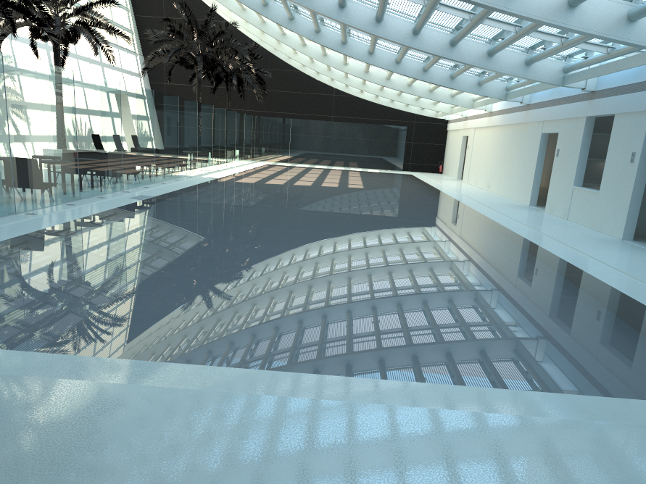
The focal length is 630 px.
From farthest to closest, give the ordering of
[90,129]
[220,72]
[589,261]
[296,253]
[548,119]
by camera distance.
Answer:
1. [220,72]
2. [548,119]
3. [90,129]
4. [589,261]
5. [296,253]

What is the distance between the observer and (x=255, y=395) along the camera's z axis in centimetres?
410

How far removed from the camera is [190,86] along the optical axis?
4158 centimetres

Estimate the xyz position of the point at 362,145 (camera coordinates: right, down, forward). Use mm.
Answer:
(2396, -5754, 40366)

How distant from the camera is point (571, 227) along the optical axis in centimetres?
1560

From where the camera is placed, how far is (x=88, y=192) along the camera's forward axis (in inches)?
583

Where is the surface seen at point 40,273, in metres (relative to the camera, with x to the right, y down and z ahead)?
(-3.26, 0.36, 7.33)

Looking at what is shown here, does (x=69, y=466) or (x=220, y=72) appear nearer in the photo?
(x=69, y=466)

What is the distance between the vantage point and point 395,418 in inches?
153

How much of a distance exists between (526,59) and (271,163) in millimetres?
24810

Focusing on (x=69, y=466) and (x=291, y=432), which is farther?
(x=291, y=432)

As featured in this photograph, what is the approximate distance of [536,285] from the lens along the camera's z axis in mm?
8581

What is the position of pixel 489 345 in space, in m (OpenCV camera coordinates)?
(1.52, 0.94, 5.71)

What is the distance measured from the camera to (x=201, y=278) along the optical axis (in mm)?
7639

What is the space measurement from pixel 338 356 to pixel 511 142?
841 inches

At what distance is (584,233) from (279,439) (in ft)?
41.8

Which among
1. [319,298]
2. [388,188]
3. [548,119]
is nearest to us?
[319,298]

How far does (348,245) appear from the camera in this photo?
35.8 ft

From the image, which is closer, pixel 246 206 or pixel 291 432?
pixel 291 432

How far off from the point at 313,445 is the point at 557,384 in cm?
234

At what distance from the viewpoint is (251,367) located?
4.73 metres

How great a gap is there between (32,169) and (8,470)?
10251mm

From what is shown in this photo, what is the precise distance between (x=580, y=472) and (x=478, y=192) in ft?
77.6
